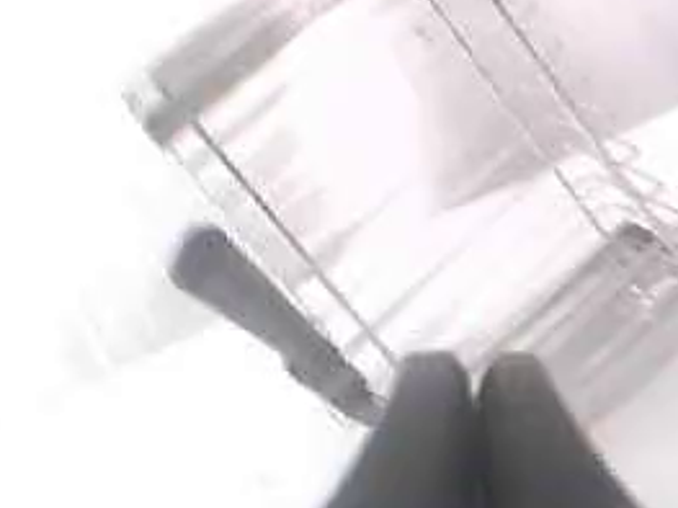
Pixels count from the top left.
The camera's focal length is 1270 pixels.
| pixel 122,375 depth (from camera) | 96.6 centimeters |
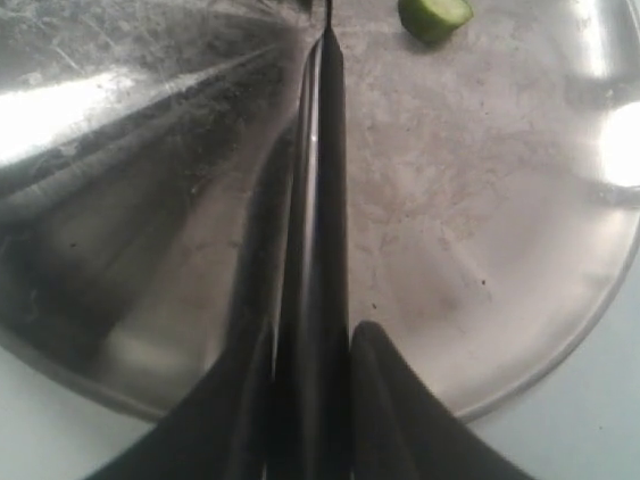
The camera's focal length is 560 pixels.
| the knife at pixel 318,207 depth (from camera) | 13.2 centimeters |
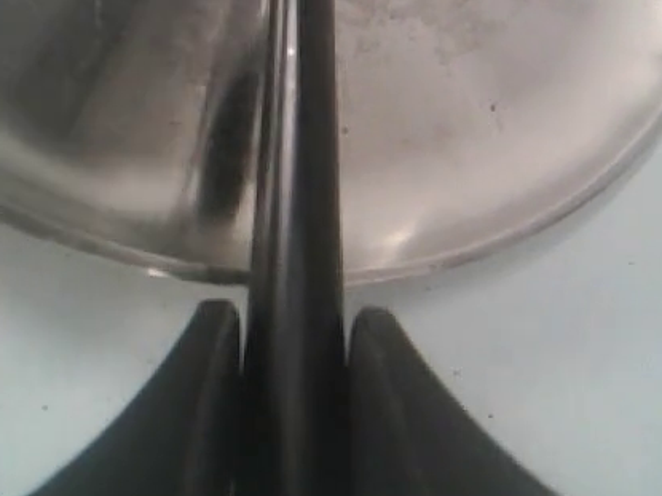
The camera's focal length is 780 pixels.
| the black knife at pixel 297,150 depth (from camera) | 13.1 centimeters |
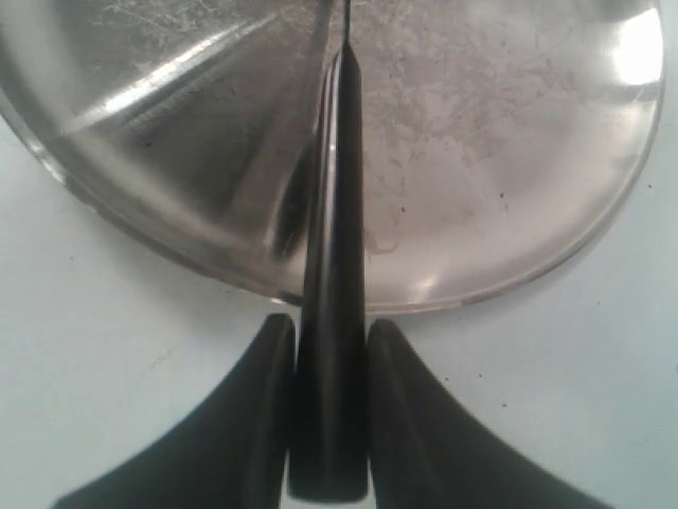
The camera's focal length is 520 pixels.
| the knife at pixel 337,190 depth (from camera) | 13.6 centimeters |
